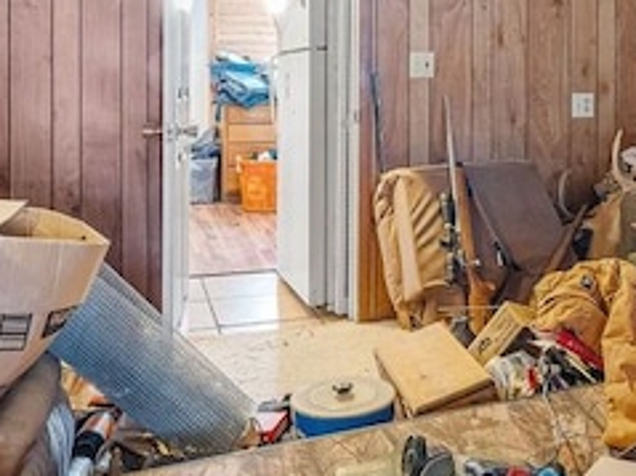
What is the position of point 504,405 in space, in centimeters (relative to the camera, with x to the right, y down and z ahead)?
(48, 42, 213)

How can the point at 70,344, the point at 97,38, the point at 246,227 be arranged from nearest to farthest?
the point at 70,344
the point at 97,38
the point at 246,227

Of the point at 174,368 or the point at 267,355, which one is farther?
the point at 267,355

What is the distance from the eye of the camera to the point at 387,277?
3.60 m

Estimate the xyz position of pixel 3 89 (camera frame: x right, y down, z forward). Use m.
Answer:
(-1.22, -0.60, 3.28)

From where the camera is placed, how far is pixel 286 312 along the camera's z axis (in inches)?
159

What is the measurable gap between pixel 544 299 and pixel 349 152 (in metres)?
1.22

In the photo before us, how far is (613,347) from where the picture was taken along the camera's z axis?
2111 millimetres

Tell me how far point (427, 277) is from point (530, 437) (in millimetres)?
1400

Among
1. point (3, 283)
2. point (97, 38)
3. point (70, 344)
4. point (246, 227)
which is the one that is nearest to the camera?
point (3, 283)

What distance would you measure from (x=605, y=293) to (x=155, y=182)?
1.85 meters

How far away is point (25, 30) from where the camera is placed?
326cm

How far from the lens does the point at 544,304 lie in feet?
9.23

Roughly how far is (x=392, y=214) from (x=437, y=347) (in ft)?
3.39

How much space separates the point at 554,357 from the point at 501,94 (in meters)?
1.60

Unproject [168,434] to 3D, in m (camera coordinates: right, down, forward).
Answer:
(-0.37, 0.48, 2.22)

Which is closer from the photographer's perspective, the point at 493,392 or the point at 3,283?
the point at 3,283

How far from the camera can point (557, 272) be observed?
3099 millimetres

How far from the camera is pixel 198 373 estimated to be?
225 centimetres

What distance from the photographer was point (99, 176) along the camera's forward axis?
3.41 metres

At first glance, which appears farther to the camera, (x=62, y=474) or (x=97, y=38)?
(x=97, y=38)

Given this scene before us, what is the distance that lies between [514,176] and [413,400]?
4.92ft

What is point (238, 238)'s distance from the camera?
5790 millimetres
